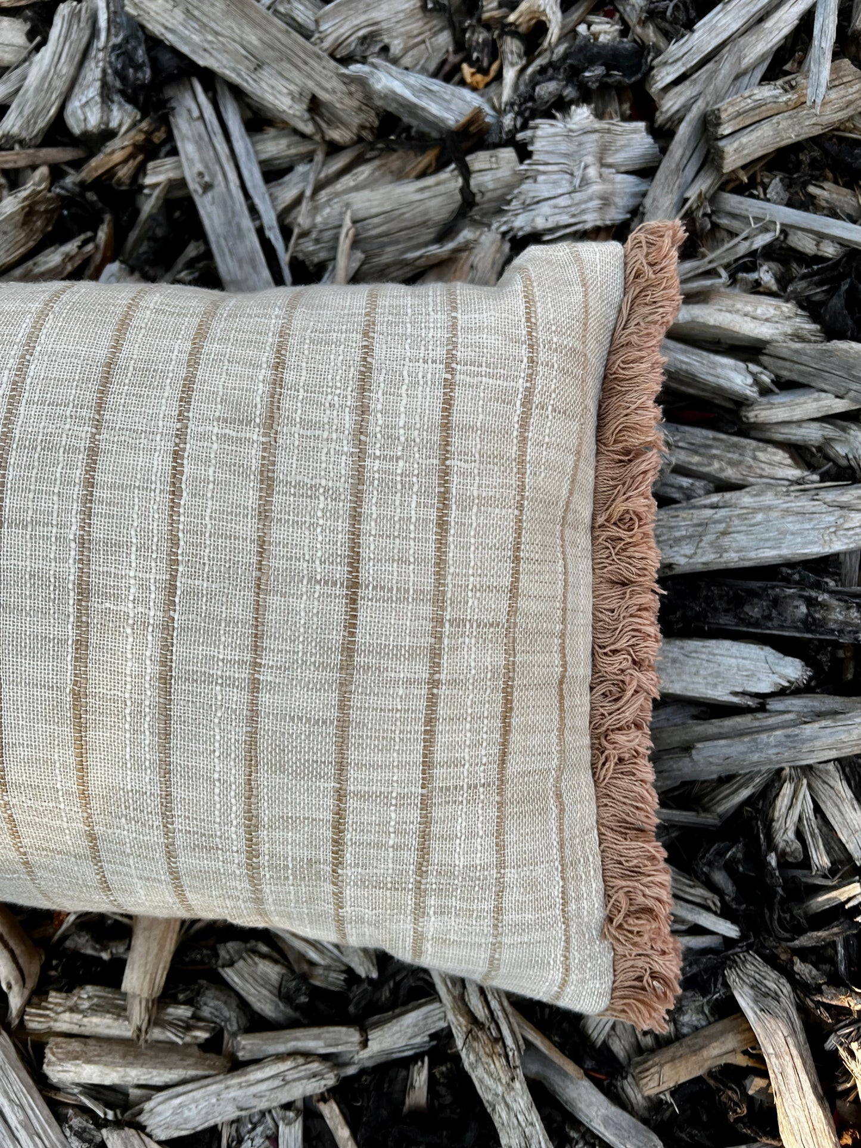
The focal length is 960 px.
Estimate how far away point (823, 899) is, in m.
0.42
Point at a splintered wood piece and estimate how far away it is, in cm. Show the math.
Pixel: (407, 217)
Edge pixels: (295, 251), (518, 180)
Size in pixels = √((518 − 295)² + (251 − 180)²) = 234 px
Actual size ≈ 10.3 cm
Distance = focal length × actual size ÷ size in pixels = 960 × 10.3 ÷ 234 = 42.3 cm
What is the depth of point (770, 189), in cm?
42.4
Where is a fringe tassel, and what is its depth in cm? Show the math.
Pixel: (630, 636)
Edge pixels: (630, 1021), (642, 229)
Size in pixels = √((642 − 630)² + (1021 − 229)²) = 792 px
Actual size ≈ 28.6 cm
Distance = focal length × actual size ÷ size in pixels = 960 × 28.6 ÷ 792 = 34.7 cm
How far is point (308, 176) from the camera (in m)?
0.43
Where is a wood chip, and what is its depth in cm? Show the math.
Pixel: (216, 188)
Edge pixels: (179, 80), (250, 289)
Size in pixels = √((250 − 179)² + (289 − 80)²) = 221 px
Actual size ≈ 9.8 cm
Distance = focal length × actual size ÷ size in pixels = 960 × 9.8 ÷ 221 = 42.6 cm
